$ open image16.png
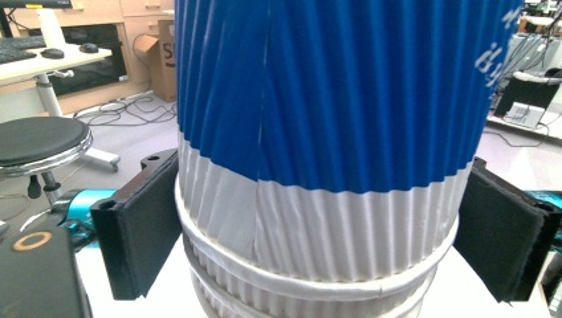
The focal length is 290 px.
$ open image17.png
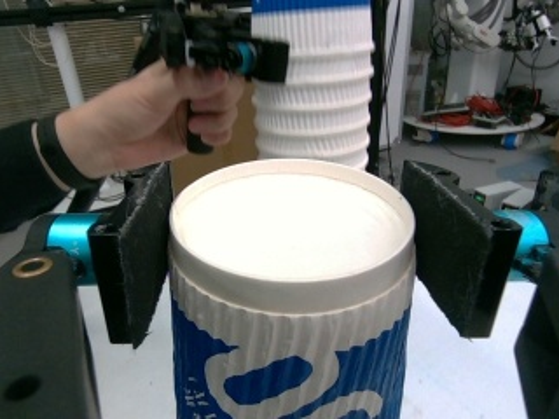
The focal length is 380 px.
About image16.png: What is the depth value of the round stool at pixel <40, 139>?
87 cm

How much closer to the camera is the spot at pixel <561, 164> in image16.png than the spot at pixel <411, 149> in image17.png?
92 cm

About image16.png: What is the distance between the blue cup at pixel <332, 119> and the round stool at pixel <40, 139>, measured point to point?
111 cm

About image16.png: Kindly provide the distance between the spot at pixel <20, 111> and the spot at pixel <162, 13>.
151 cm

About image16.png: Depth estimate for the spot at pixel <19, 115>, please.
146 cm

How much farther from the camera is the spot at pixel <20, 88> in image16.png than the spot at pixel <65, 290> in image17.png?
136 cm

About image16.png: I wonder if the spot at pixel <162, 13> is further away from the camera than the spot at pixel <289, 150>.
yes

